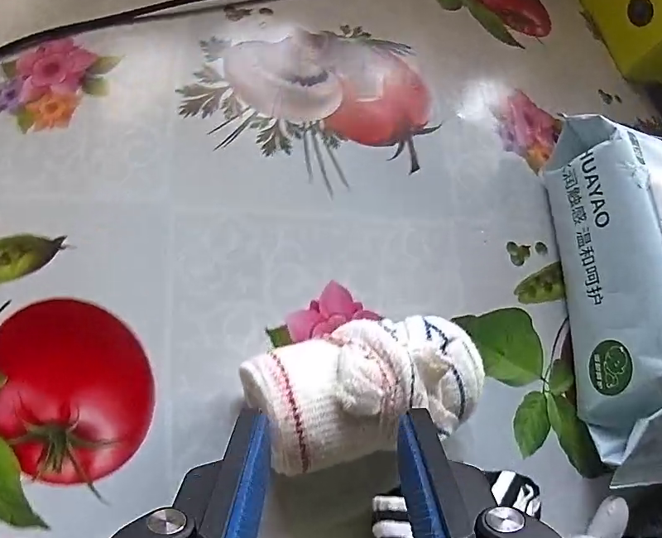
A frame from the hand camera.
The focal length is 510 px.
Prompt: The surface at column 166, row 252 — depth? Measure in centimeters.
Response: 18.6cm

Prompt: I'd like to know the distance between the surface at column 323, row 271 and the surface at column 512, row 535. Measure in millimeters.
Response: 140mm

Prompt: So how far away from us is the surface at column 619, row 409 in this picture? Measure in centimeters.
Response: 18.7cm

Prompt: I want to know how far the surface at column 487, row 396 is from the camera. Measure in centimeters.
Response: 20.4cm

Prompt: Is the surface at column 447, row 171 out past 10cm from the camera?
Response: Yes

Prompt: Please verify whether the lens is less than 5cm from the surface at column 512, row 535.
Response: No

